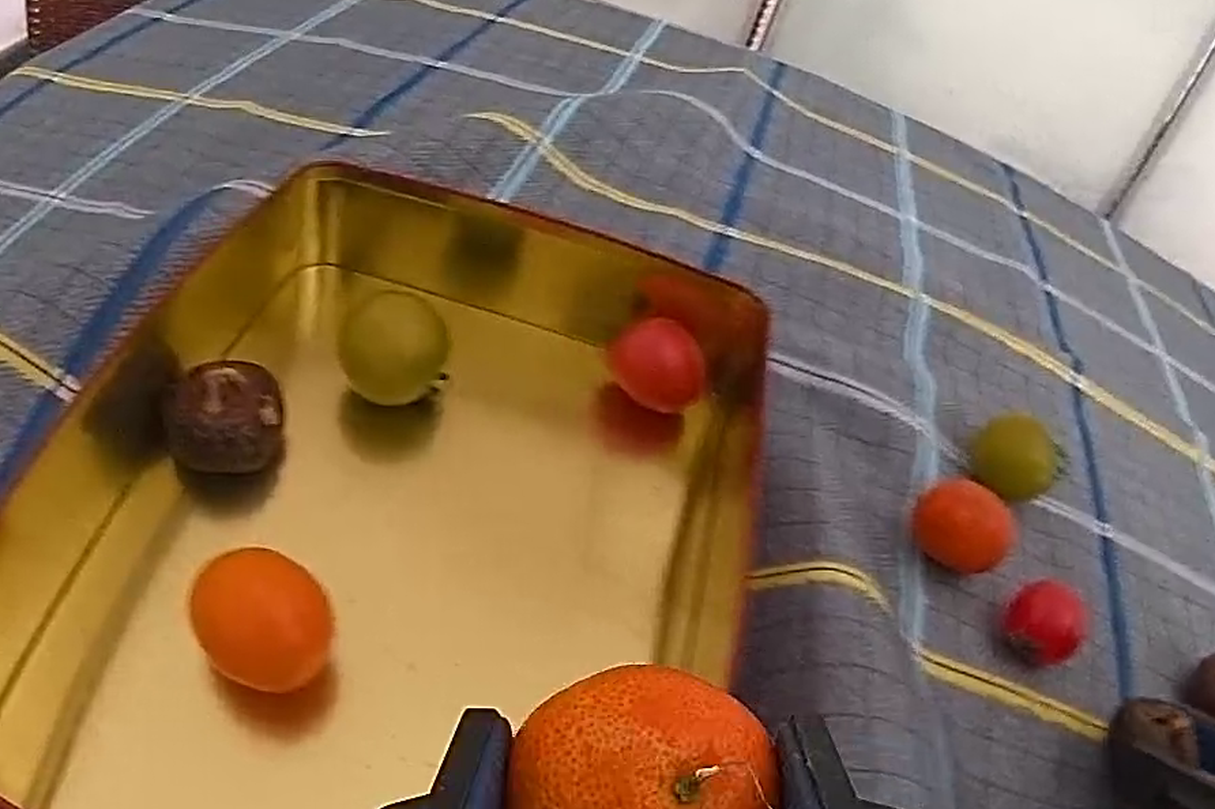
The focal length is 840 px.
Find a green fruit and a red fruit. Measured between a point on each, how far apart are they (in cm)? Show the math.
Green fruit: at (397, 345), depth ~ 24.8 cm
Red fruit: at (1046, 623), depth ~ 26.4 cm
Offset across the image ~ 23.3 cm
Depth offset = 26.4 - 24.8 = 1.6 cm
Straight-line distance = sqrt(offset across the image**2 + depth offset**2) = sqrt(23.3**2 + 1.6**2) = 23.4 cm
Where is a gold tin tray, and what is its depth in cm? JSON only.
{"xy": [510, 535], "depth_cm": 25.5}
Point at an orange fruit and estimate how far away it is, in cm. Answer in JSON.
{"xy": [646, 806], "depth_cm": 10.0}
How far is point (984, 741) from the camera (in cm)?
25.2
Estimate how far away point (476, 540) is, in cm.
25.1
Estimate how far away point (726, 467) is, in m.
0.264
